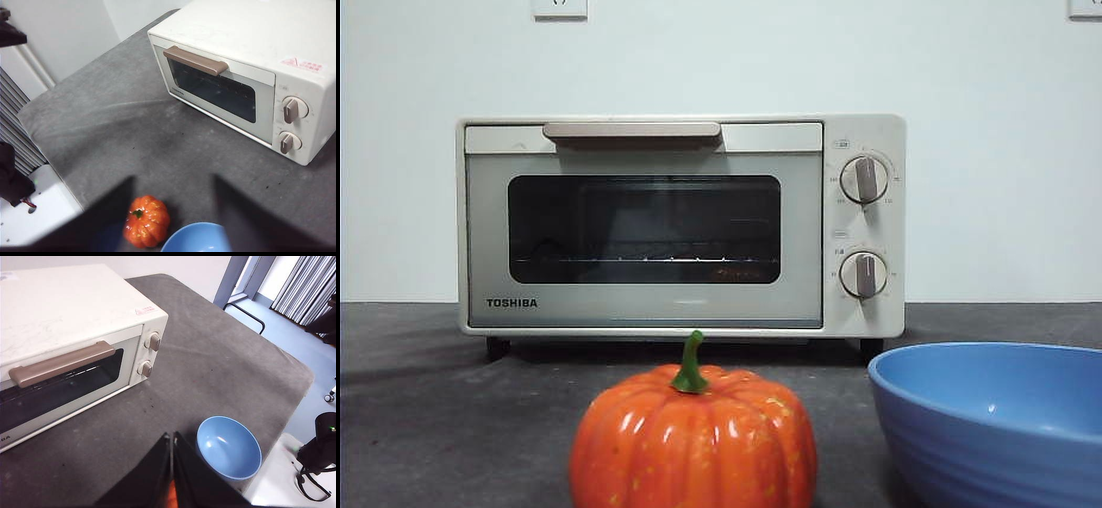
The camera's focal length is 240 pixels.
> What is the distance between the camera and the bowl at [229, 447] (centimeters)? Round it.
The camera sees the bowl at [229, 447] at a depth of 52 centimeters.
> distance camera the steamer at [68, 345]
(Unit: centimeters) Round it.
The steamer at [68, 345] is at a depth of 32 centimeters.
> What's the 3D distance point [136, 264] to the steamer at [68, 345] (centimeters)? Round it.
From point [136, 264] to the steamer at [68, 345] it is 81 centimeters.
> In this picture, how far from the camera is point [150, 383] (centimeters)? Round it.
The z-distance from the camera to point [150, 383] is 61 centimeters.
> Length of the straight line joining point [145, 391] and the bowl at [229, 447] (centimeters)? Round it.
The real-world distance between point [145, 391] and the bowl at [229, 447] is approximately 23 centimeters.
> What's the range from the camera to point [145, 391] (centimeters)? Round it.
Point [145, 391] has a depth from the camera of 58 centimeters.
